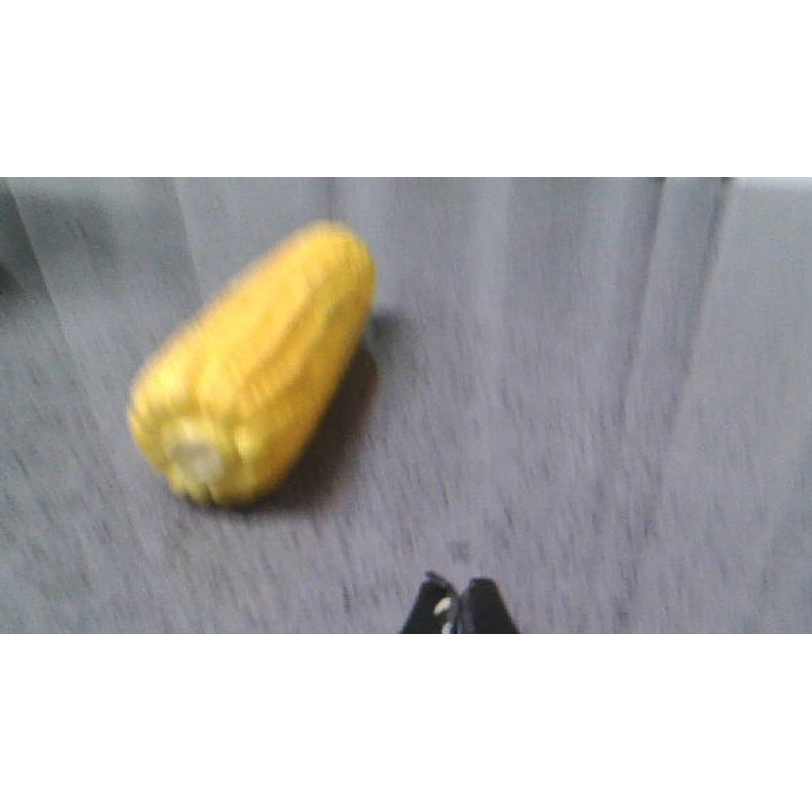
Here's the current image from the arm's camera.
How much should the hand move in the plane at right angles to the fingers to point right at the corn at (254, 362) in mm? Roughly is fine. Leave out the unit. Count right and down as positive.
(-61, -19)
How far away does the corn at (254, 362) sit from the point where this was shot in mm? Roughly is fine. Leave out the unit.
210
